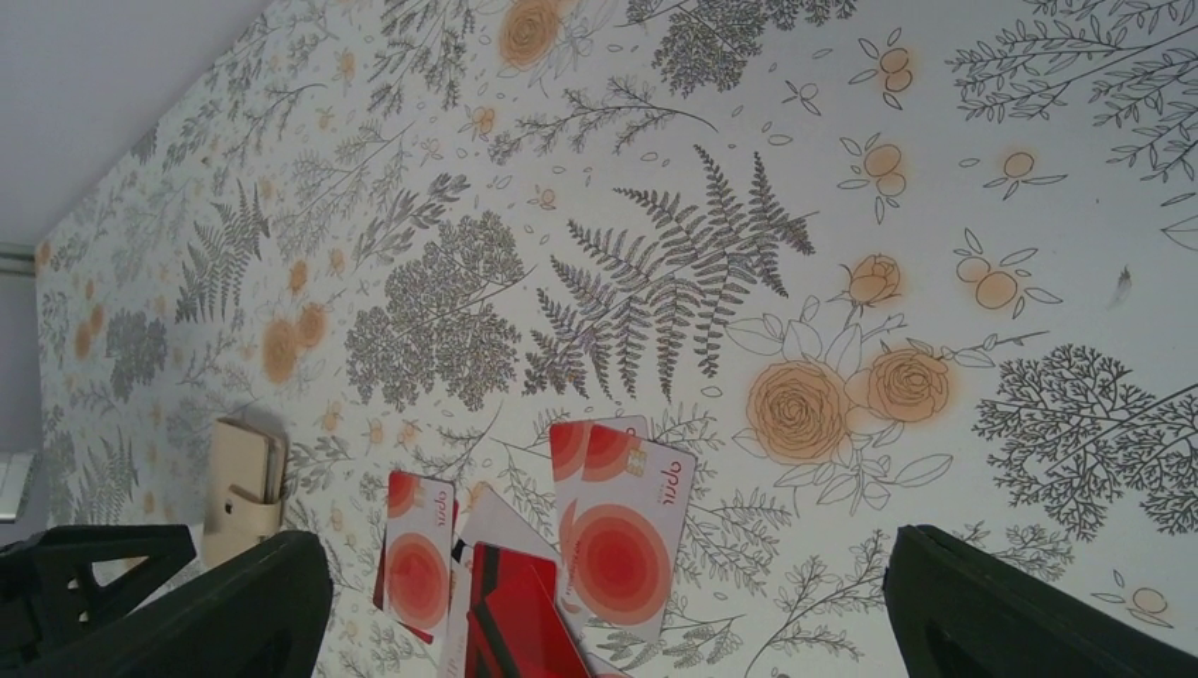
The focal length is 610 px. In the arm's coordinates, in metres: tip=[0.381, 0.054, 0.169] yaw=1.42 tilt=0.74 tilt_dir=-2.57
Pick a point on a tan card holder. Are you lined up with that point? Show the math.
Tan card holder: pixel (243, 514)
Spot straight below the gripper: (836, 464)
Offset right in the image ≈ -0.391 m
Offset up in the image ≈ -0.055 m
Image right, in the arm's axes = (cos(yaw), sin(yaw)) = (cos(1.42), sin(1.42)) = (0.150, 0.989)
Image up, in the arm's axes = (-sin(yaw), cos(yaw)) = (-0.989, 0.150)
Move = offset right × image right + offset up × image up = -0.391 × (0.150, 0.989) + (-0.055) × (-0.989, 0.150) = (-0.004, -0.395) m
Target = tip + move = (0.381, 0.054) + (-0.004, -0.395) = (0.377, -0.341) m
Length of the move = √((-0.004)² + (-0.395)²) = 0.395 m
Lined up (within 0.02 m)? 0.395 ≥ 0.02, so no
